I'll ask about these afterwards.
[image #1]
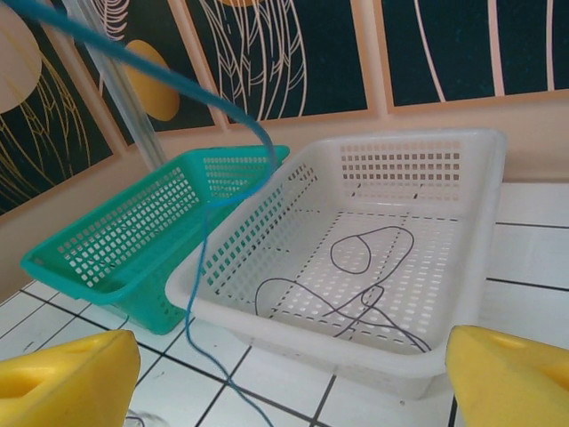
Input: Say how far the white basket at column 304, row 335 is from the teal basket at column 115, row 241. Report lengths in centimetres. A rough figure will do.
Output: Close to 44 cm.
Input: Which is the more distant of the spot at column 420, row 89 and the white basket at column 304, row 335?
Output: Farther: the spot at column 420, row 89
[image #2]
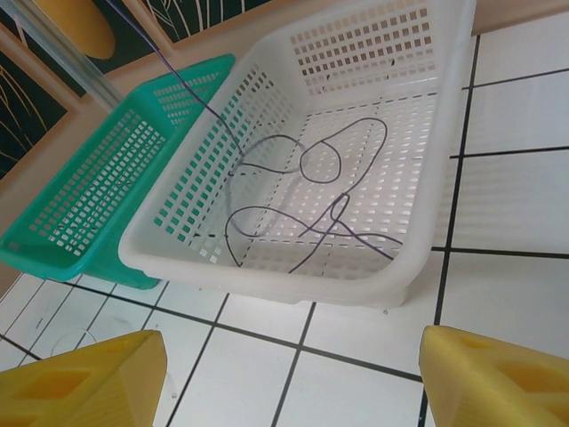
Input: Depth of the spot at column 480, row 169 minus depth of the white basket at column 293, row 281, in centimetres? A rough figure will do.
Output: by 11 cm
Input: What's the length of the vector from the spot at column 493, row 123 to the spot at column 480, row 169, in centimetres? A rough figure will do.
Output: Approximately 6 cm.
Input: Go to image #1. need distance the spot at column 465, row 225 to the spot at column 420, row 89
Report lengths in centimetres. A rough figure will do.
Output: Straight line: 22 cm.
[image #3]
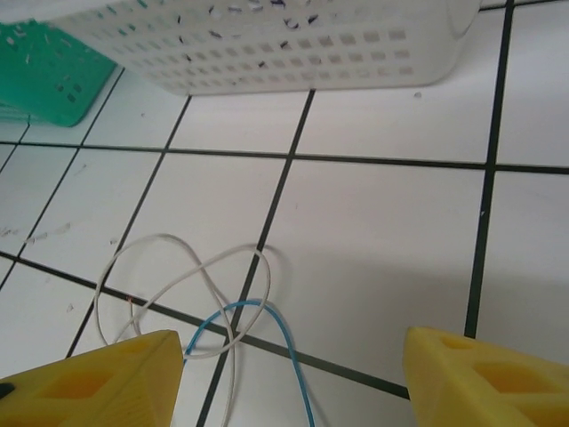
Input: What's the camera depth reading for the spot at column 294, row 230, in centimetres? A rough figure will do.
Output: 18 cm, roughly.
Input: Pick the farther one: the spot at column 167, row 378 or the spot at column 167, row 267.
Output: The farther one is the spot at column 167, row 267.
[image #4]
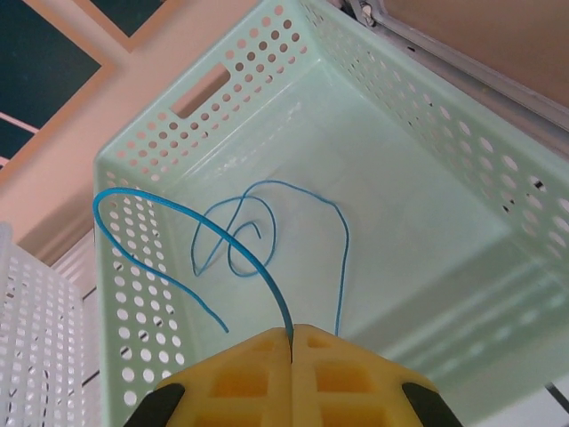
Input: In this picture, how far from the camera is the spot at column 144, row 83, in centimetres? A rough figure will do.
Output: 40 cm, roughly.
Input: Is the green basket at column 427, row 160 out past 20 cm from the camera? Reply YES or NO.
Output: YES
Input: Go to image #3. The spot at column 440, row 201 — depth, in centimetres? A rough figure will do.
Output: Looks like 16 cm.
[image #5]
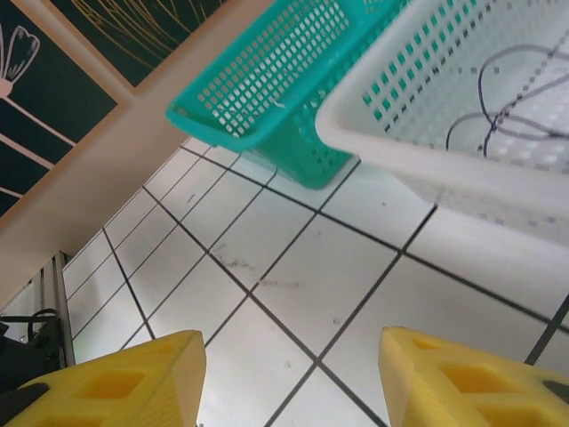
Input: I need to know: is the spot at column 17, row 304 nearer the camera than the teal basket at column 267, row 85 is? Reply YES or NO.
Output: NO
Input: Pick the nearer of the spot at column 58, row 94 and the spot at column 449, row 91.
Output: The spot at column 449, row 91, it seems.
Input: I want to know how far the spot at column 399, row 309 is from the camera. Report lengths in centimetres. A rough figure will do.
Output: Roughly 24 cm from the viewpoint.
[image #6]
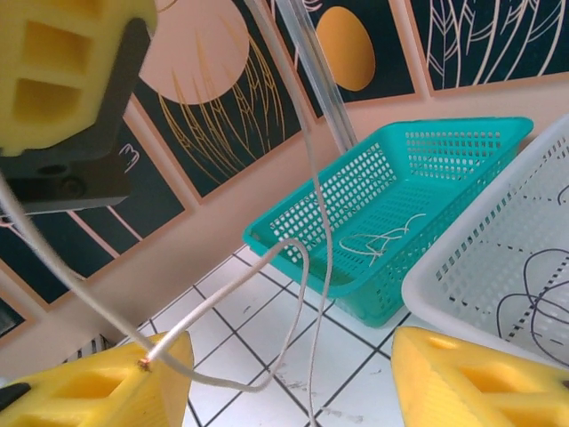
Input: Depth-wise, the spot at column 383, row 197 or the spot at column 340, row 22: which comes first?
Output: The spot at column 383, row 197 is closest.
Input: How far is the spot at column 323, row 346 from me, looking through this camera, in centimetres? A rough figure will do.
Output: 43 cm or so.
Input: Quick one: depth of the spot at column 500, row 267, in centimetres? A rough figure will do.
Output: Maybe 36 cm.
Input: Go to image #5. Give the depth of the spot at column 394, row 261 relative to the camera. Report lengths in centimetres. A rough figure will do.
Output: About 26 cm from the camera.
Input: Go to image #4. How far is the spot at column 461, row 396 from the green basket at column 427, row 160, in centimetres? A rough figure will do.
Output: About 15 cm.
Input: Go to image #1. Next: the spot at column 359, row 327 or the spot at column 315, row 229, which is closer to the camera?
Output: It looks like the spot at column 359, row 327 is nearer.
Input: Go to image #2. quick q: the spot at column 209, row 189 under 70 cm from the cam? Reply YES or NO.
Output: YES
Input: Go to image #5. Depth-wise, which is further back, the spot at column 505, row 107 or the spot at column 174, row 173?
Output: The spot at column 174, row 173 is the more distant one.
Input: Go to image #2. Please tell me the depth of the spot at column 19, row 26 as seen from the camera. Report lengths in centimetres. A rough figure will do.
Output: That's 70 cm.
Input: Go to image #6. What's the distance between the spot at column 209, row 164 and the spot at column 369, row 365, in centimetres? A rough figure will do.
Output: Best guess: 53 cm.
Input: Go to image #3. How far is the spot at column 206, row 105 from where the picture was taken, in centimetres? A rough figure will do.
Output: That's 25 cm.
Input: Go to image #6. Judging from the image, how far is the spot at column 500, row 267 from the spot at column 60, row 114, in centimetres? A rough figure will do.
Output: About 40 cm.
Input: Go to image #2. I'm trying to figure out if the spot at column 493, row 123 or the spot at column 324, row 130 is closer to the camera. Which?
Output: The spot at column 493, row 123 is closer to the camera.
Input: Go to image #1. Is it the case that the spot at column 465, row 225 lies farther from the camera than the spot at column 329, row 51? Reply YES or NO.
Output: NO
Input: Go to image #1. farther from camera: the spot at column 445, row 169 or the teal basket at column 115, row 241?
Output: Looks like the teal basket at column 115, row 241.
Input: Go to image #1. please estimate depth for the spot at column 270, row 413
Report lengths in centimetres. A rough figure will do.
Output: It's roughly 31 cm from the lens.
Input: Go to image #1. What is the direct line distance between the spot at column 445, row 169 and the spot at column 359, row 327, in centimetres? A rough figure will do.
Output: I get 25 cm.
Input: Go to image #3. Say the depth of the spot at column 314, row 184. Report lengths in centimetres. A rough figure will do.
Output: It's 19 cm away.
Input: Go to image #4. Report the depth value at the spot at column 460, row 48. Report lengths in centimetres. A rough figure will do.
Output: 31 cm.
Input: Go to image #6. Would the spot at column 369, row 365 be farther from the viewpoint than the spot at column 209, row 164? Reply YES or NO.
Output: NO
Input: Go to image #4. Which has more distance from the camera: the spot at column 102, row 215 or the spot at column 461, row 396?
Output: The farther one is the spot at column 102, row 215.
